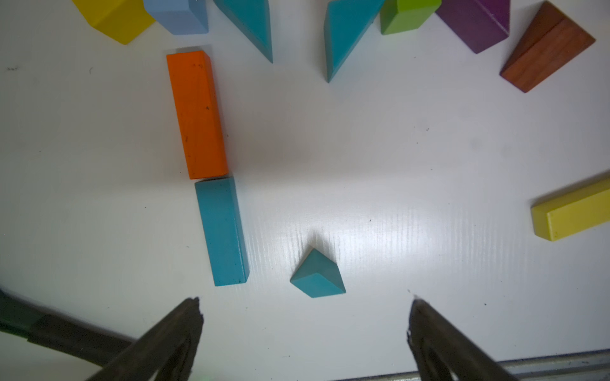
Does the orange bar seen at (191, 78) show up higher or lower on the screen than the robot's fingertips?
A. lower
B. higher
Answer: B. higher
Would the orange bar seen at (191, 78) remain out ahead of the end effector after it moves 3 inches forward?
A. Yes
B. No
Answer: A. Yes
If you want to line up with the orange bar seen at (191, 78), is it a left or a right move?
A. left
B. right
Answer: A. left
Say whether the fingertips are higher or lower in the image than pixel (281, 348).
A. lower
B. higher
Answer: B. higher
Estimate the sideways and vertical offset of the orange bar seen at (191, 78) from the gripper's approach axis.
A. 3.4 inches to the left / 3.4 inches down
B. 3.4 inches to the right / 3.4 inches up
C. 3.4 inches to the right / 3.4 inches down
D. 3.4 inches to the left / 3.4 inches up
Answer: D. 3.4 inches to the left / 3.4 inches up
